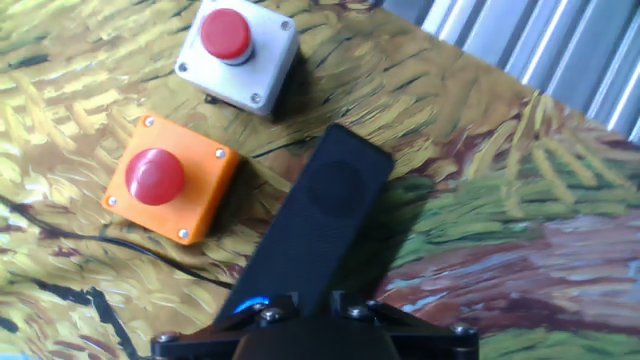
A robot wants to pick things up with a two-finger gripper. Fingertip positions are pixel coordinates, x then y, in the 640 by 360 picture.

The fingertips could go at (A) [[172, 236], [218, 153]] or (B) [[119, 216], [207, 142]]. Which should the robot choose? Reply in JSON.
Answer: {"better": "B", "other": "slips"}

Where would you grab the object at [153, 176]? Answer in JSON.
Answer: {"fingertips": [[160, 220], [163, 134]]}

